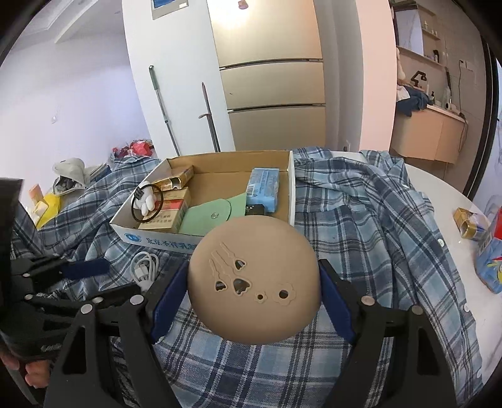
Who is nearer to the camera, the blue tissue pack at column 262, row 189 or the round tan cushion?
The round tan cushion is the nearer one.
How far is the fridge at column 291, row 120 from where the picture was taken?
About 927 mm.
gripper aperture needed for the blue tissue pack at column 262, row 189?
Maybe 42 mm.
